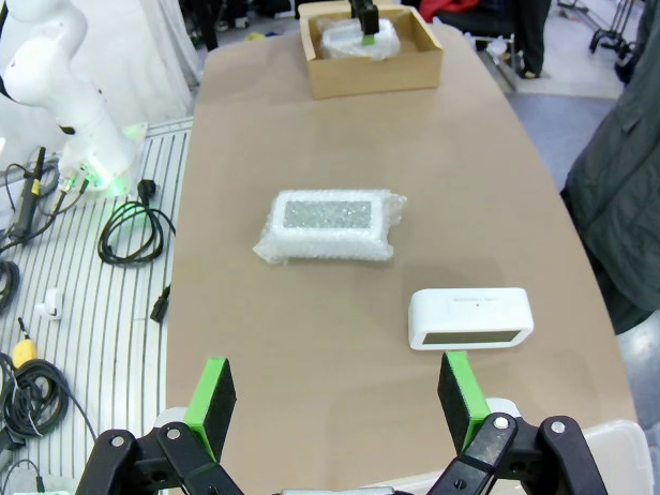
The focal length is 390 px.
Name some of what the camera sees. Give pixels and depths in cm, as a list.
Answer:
- box [370, 70]: 63.6 cm

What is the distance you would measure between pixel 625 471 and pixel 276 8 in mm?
3112

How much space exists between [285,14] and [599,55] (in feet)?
8.435

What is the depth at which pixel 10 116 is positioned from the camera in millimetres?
1602

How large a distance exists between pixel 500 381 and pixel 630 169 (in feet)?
1.394

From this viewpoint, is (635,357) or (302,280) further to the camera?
(635,357)

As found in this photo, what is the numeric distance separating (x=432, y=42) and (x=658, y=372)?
1.618m

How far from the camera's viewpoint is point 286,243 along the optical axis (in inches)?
18.76

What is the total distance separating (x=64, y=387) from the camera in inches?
21.13

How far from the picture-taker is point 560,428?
84 millimetres

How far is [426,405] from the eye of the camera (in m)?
0.409

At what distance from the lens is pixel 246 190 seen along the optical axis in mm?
583

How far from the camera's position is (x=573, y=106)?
2057 mm

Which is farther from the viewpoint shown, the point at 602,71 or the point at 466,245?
the point at 602,71

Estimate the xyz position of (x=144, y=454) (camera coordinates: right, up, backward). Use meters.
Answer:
(-0.049, -0.055, -0.085)

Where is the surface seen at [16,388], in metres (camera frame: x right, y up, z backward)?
(-0.581, -0.258, -0.520)

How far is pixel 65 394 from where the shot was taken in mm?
542

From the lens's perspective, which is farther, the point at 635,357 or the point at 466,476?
the point at 635,357
